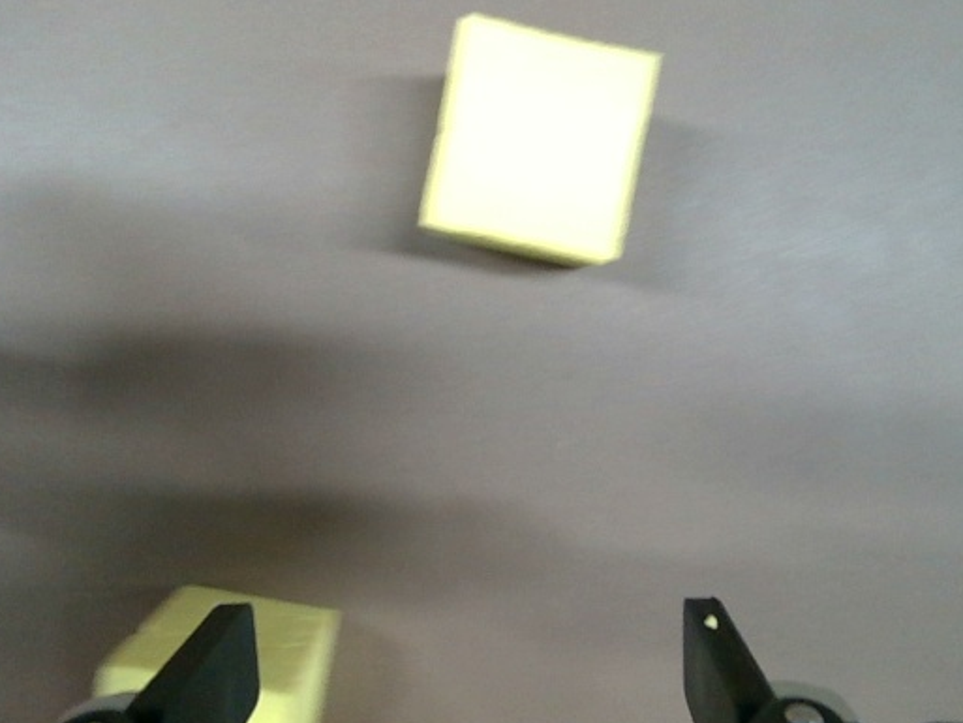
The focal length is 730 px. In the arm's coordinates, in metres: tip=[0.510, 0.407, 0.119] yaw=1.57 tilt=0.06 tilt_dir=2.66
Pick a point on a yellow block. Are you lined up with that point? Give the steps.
Yellow block: at (543, 124)
Spot straight below the gripper: (481, 479)
Gap right in the picture ≈ 0.023 m
Gap up in the picture ≈ 0.123 m
Picture right, in the arm's axes = (cos(yaw), sin(yaw)) = (cos(1.57), sin(1.57)) = (0.001, 1.000)
Picture up, in the arm's axes = (-sin(yaw), cos(yaw)) = (-1.000, 0.001)
Move = gap right * picture right + gap up * picture up = 0.023 * (0.001, 1.000) + 0.123 * (-1.000, 0.001) = (-0.123, 0.023) m
Target = tip + move = (0.510, 0.407) + (-0.123, 0.023) = (0.387, 0.430) m
Distance to move = sqrt((-0.123)^2 + 0.023^2) = 0.125 m
Lined up (within 0.02 m)? 0.125 >= 0.02, so no
